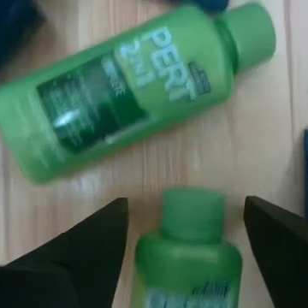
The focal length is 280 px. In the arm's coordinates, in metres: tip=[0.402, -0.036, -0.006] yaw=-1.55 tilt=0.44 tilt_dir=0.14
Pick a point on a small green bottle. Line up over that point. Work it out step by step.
Small green bottle: at (186, 249)
Going straight down, the gripper lands at: (189, 205)
Offset right in the picture: about -0.002 m
Offset up in the picture: about -0.012 m
Picture right, in the arm's axes = (cos(yaw), sin(yaw)) = (cos(-1.55), sin(-1.55)) = (0.021, -1.000)
Picture up, in the arm's axes = (-sin(yaw), cos(yaw)) = (1.000, 0.021)
Move = offset right * picture right + offset up * picture up = -0.002 * (0.021, -1.000) + (-0.012) * (1.000, 0.021) = (-0.012, 0.002) m
Goal = tip + move = (0.402, -0.036) + (-0.012, 0.002) = (0.390, -0.034) m
Distance to move = sqrt((-0.012)^2 + 0.002^2) = 0.012 m
Already lined up (within 0.02 m)? 0.012 < 0.02, so yes
